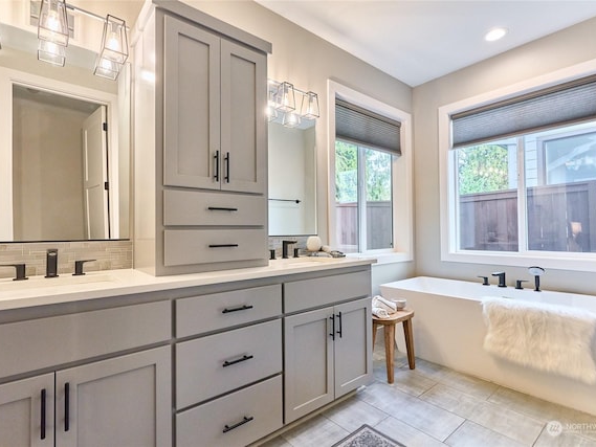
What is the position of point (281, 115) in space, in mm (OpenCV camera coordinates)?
(-130, -818, 2357)

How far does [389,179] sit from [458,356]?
1946 mm

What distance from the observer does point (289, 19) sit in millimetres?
2411

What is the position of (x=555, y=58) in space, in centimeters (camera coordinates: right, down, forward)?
(216, -139, 268)

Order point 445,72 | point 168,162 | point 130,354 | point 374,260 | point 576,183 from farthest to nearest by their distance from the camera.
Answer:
point 445,72
point 576,183
point 374,260
point 168,162
point 130,354

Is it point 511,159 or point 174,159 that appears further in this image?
point 511,159

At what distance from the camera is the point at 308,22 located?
8.04 ft

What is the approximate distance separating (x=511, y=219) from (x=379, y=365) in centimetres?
193

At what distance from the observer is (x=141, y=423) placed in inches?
46.4

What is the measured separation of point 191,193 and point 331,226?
142 centimetres

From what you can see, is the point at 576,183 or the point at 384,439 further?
the point at 576,183

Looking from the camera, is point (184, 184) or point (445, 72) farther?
point (445, 72)

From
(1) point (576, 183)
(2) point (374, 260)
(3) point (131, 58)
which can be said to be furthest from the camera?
(1) point (576, 183)

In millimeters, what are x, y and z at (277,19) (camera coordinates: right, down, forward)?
(-162, -1544, 2348)

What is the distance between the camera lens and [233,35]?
64.3 inches

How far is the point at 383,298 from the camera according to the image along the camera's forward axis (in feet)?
8.87

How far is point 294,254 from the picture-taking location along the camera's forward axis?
2319 mm

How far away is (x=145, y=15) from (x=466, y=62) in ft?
9.67

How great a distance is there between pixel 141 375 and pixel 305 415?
0.98 m

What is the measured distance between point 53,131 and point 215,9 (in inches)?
49.8

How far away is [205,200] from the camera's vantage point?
1.54 metres

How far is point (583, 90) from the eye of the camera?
2.59 m

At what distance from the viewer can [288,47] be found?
2.42 m
